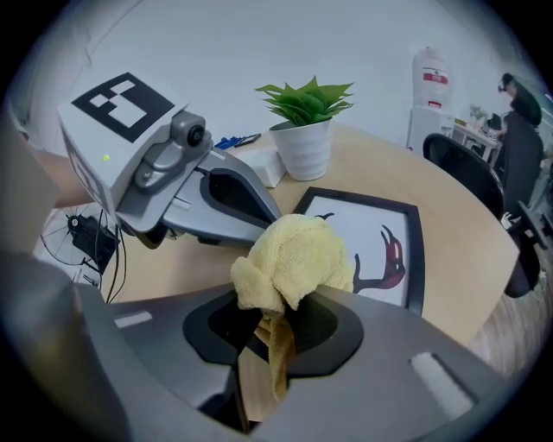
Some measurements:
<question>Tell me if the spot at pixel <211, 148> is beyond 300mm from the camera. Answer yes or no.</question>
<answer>No</answer>
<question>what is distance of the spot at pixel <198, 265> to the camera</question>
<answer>161mm</answer>
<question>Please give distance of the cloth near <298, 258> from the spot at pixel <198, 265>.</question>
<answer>155mm</answer>
